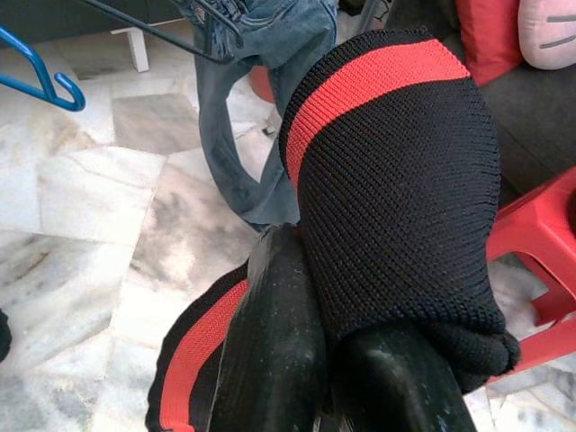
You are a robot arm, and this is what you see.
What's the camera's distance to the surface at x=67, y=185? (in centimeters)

About 99.7 cm from the camera.

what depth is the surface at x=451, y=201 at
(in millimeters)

That's 65 mm.

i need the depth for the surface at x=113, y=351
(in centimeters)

It's 82.2 cm away.

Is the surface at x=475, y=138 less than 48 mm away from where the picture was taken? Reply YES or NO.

NO

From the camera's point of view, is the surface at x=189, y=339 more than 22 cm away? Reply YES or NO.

NO

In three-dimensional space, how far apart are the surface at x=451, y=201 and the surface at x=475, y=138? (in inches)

They're about 0.7 in apart.

